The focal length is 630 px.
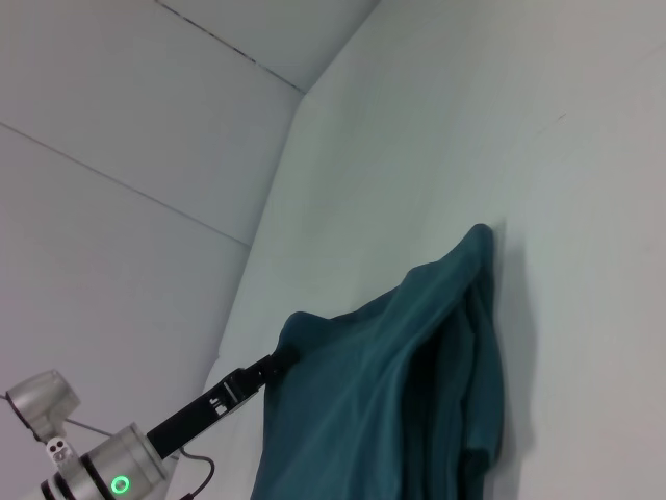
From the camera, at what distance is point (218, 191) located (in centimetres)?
113.4

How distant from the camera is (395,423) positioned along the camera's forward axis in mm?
372

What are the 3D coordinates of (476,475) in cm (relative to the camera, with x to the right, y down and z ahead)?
(7.7, 12.6, 35.9)

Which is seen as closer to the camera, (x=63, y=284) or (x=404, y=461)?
(x=404, y=461)

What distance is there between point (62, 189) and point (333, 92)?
0.473 metres

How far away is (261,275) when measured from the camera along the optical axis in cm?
98.7

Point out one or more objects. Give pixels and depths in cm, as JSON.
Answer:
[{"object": "shirt", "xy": [405, 384], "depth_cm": 38.9}]

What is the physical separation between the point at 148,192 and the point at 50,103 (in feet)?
0.661

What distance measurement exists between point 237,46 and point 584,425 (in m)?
1.058

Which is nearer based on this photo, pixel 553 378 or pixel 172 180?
pixel 553 378

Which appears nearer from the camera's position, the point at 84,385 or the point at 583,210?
the point at 583,210

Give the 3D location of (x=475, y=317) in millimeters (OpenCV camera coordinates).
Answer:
(90, 43, 418)

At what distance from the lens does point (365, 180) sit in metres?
0.761

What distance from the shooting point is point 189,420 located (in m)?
0.560

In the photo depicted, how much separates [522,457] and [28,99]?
0.951 m

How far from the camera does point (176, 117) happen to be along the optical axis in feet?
3.702

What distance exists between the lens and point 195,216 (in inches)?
43.07

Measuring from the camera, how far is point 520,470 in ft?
1.116
